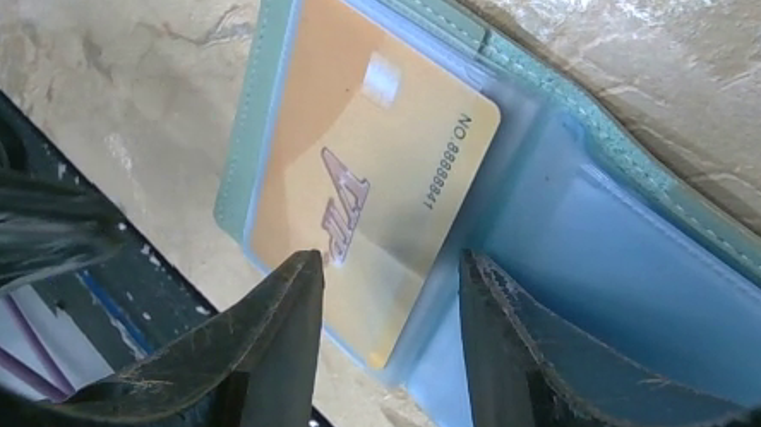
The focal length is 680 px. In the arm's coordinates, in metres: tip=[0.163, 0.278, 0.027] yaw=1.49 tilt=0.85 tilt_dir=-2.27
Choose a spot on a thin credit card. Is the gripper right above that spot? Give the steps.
Thin credit card: pixel (383, 136)
Going straight down, the gripper lands at: (411, 253)
Error right in the picture ≈ -0.007 m
Error up in the picture ≈ 0.027 m
Picture right, in the arm's axes = (cos(yaw), sin(yaw)) = (cos(1.49), sin(1.49)) = (0.081, 0.997)
Picture up, in the arm's axes = (-sin(yaw), cos(yaw)) = (-0.997, 0.081)
Move = error right * picture right + error up * picture up = -0.007 * (0.081, 0.997) + 0.027 * (-0.997, 0.081) = (-0.027, -0.005) m
Goal = tip + move = (0.163, 0.278) + (-0.027, -0.005) = (0.136, 0.273) m
Length of the move = sqrt((-0.027)^2 + (-0.005)^2) = 0.027 m
Lined up (within 0.02 m)? 0.027 >= 0.02, so no
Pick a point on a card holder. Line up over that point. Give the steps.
Card holder: pixel (595, 227)
Going straight down, the gripper lands at: (411, 253)
Error right in the picture ≈ 0.043 m
Error up in the picture ≈ 0.022 m
Picture right, in the arm's axes = (cos(yaw), sin(yaw)) = (cos(1.49), sin(1.49)) = (0.081, 0.997)
Picture up, in the arm's axes = (-sin(yaw), cos(yaw)) = (-0.997, 0.081)
Move = error right * picture right + error up * picture up = 0.043 * (0.081, 0.997) + 0.022 * (-0.997, 0.081) = (-0.018, 0.045) m
Goal = tip + move = (0.163, 0.278) + (-0.018, 0.045) = (0.145, 0.323) m
Length of the move = sqrt((-0.018)^2 + 0.045^2) = 0.048 m
Lined up before the move (within 0.02 m)? 0.048 >= 0.02, so no
